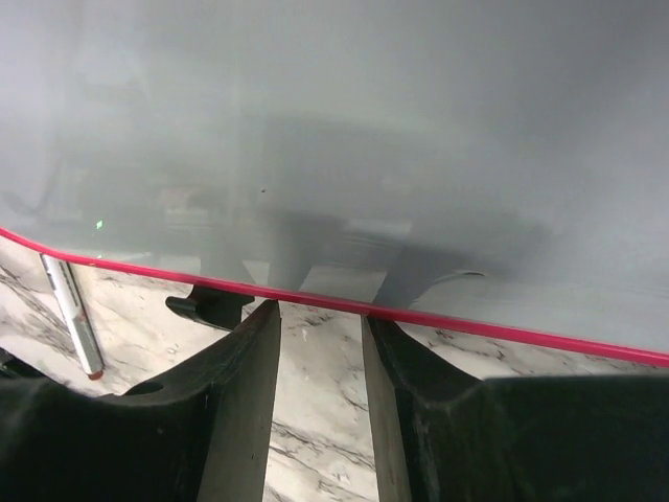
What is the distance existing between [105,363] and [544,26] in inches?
11.40

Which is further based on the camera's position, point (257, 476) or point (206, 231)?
point (206, 231)

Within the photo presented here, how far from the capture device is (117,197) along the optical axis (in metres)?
0.150

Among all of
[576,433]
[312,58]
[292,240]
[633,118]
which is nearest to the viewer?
[576,433]

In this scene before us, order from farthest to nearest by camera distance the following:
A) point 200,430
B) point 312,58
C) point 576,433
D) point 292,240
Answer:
1. point 292,240
2. point 312,58
3. point 200,430
4. point 576,433

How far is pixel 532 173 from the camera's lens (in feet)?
0.334

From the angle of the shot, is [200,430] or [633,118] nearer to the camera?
[200,430]

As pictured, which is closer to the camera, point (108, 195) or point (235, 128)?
point (235, 128)

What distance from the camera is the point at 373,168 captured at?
0.117 m

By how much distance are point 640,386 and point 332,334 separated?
0.136 meters

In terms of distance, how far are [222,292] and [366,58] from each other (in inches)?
3.64

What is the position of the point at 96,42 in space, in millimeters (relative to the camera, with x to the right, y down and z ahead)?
(-78, -68, 131)

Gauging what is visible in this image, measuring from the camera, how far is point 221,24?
0.117 meters

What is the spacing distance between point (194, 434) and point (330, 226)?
0.079 meters

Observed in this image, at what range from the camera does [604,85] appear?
0.090 m

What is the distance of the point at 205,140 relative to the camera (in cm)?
13.3

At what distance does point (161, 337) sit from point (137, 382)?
6.1cm

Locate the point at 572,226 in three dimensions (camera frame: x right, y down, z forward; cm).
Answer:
(6.0, -0.7, 10.3)

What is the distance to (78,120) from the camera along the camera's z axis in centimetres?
14.3

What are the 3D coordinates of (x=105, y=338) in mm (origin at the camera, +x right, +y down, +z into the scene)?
(-141, 52, 248)

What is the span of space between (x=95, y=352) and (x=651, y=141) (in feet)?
0.957

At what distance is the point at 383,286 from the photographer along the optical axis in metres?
0.130

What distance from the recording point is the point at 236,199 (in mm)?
137
